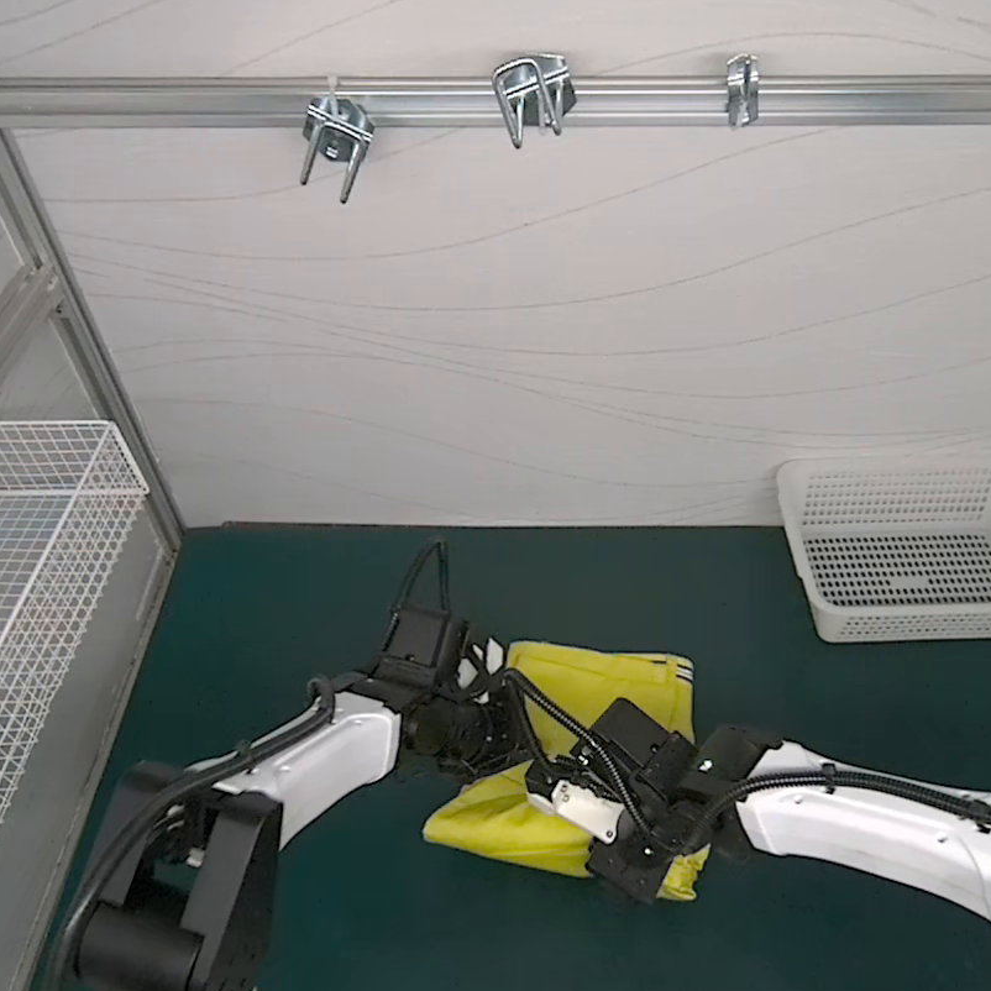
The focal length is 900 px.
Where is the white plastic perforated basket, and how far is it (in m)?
(965, 548), 1.220 m
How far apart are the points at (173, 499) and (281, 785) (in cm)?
81.0
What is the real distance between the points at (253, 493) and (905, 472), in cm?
86.9
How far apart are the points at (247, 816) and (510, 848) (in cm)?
38.5
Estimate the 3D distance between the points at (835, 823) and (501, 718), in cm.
37.0
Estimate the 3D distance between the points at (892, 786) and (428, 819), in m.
0.473
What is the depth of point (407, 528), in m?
1.248
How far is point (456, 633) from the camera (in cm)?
79.1
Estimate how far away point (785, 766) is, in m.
0.613
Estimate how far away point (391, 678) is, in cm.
75.5
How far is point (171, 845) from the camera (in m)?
0.525
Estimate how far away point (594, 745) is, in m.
0.677
